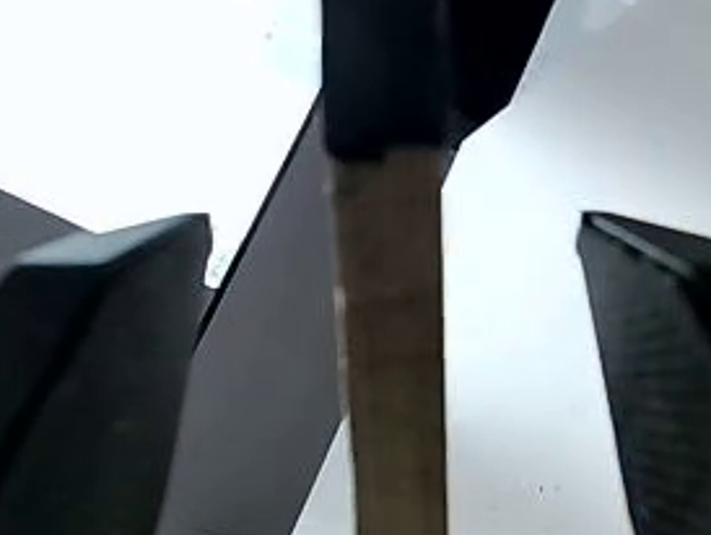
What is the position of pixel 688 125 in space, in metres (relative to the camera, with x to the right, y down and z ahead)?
(0.188, -0.080, 0.436)

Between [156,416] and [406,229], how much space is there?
1.50 inches

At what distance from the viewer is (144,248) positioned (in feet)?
0.275

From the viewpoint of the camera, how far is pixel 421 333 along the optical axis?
0.236ft

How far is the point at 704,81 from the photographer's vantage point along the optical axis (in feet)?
1.457

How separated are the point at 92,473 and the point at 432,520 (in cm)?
3.4

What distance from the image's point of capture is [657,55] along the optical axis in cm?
52.6

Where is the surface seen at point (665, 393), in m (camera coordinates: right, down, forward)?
(0.031, 0.012, 0.079)

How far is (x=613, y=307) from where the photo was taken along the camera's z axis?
0.304 feet

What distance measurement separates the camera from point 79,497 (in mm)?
70

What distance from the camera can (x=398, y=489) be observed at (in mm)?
81

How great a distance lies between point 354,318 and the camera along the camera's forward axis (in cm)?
7.2

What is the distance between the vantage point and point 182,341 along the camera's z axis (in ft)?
0.309

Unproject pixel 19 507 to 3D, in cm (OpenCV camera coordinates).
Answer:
(-2.5, 1.8, 6.1)
